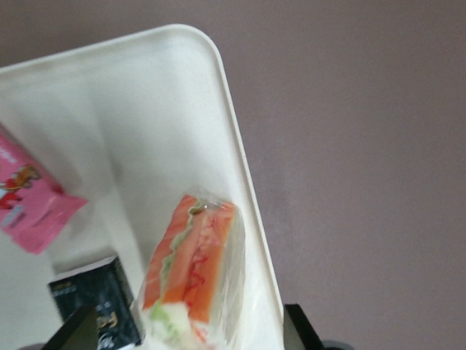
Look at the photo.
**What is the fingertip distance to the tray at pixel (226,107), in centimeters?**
Around 16.6 centimeters, I'd say.

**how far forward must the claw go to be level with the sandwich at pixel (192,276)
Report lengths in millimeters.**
Approximately 22 millimeters.

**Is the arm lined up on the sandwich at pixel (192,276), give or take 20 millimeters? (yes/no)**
yes

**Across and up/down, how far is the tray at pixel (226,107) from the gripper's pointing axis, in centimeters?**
Shift 2.0 centimeters to the right and 11.3 centimeters up.

